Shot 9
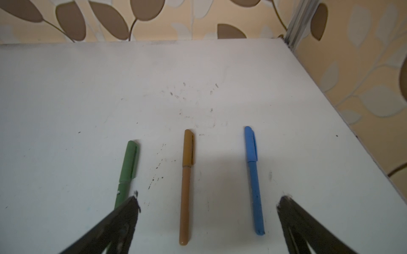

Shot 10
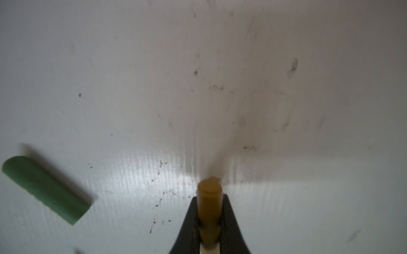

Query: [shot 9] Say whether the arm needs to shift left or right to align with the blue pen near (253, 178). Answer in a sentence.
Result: I'm going with right.
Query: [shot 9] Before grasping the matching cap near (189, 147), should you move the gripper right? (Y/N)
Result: N
